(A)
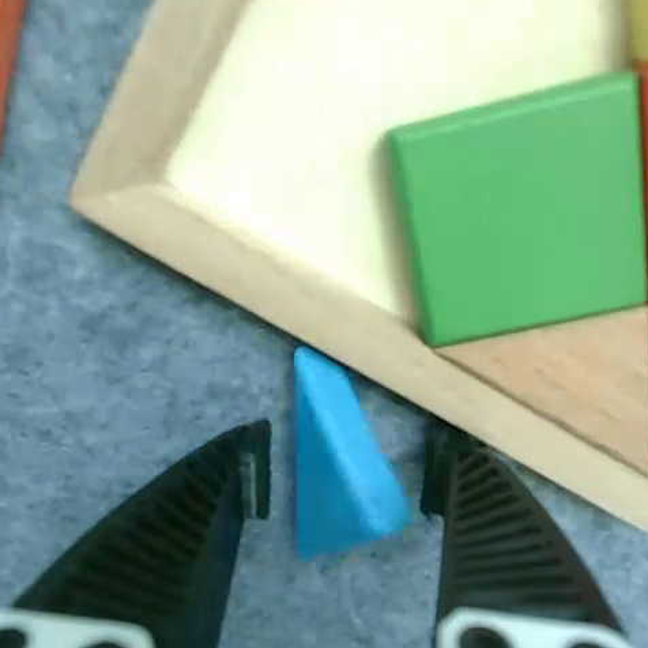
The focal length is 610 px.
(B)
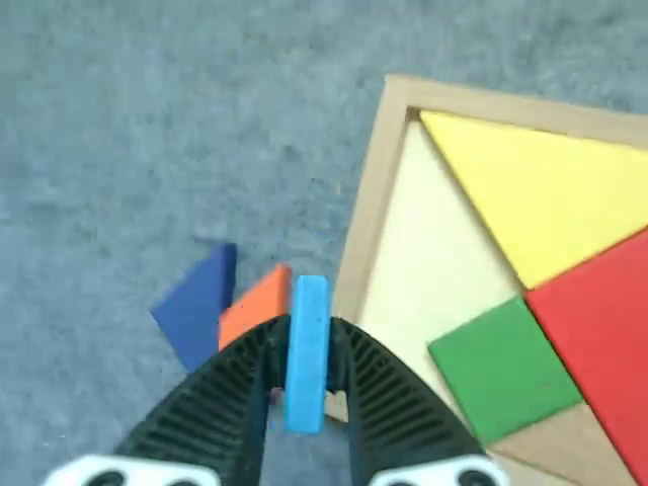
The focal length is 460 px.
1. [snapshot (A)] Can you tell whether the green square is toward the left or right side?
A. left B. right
B
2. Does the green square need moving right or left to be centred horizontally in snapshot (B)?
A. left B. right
A
